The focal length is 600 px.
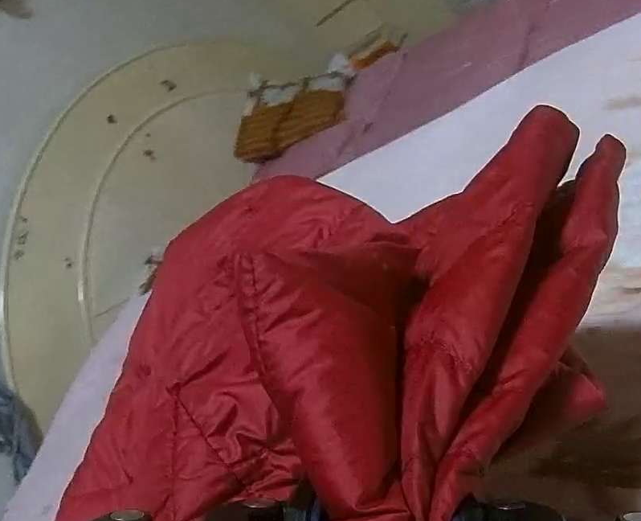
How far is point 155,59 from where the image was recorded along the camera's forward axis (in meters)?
1.92

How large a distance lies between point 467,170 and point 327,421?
411mm

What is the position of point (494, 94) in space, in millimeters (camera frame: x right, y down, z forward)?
(170, -170, 570)

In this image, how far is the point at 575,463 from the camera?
24.3 cm

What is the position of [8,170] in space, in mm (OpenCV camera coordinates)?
(-868, -268, 1497)

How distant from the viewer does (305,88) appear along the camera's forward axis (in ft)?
6.92

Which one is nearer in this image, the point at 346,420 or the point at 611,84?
the point at 346,420

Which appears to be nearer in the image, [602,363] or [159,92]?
[602,363]

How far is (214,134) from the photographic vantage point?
1999mm

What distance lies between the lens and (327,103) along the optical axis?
198.6cm

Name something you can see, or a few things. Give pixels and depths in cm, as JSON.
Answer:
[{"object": "jacket", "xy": [303, 325], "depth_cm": 14.1}]

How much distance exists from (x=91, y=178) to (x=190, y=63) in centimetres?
64.2

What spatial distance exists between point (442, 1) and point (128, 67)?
4.537 ft

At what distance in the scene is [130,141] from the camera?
5.755 ft

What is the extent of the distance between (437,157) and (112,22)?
174.0cm

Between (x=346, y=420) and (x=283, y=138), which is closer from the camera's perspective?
(x=346, y=420)

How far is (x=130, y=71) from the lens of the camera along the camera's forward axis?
6.011ft

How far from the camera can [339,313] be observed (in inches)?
5.67
